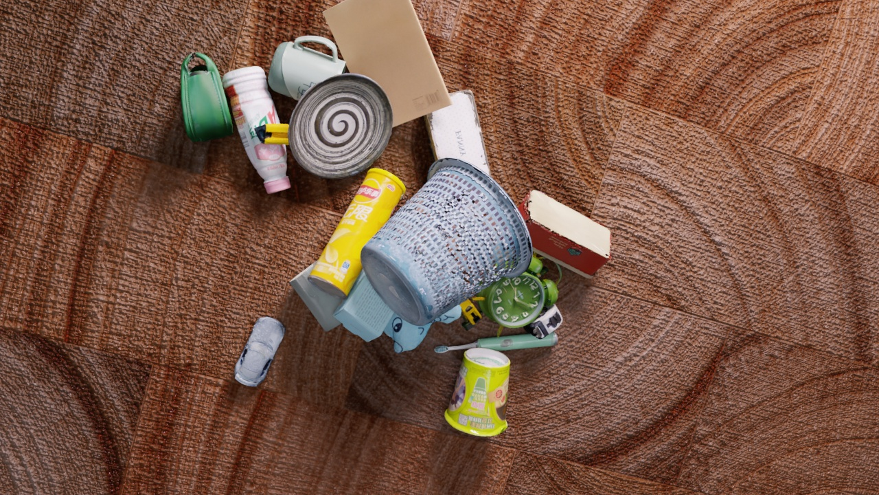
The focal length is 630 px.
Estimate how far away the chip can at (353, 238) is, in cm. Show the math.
Edges: (390, 172), (325, 291)
True size across the view ≈ 21.8 cm
Apparent size = √((390 − 325)² + (291 − 172)²) = 136 px
Depth = focal length × true size ÷ apparent size = 630 × 21.8 ÷ 136 = 101.0 cm
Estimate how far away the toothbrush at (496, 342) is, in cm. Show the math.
Edges: (434, 350), (558, 338)
True size across the view ≈ 22.3 cm
Apparent size = √((558 − 434)² + (350 − 338)²) = 125 px
Depth = focal length × true size ÷ apparent size = 630 × 22.3 ÷ 125 = 112.4 cm
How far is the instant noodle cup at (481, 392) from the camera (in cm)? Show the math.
Edges: (478, 347), (479, 436)
True size across the view ≈ 15.3 cm
Apparent size = √((479 − 478)² + (436 − 347)²) = 89 px
Depth = focal length × true size ÷ apparent size = 630 × 15.3 ÷ 89 = 108.3 cm
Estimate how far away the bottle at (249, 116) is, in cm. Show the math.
Edges: (240, 68), (277, 192)
True size across the view ≈ 20.8 cm
Apparent size = √((277 − 240)² + (192 − 68)²) = 129 px
Depth = focal length × true size ÷ apparent size = 630 × 20.8 ÷ 129 = 101.6 cm
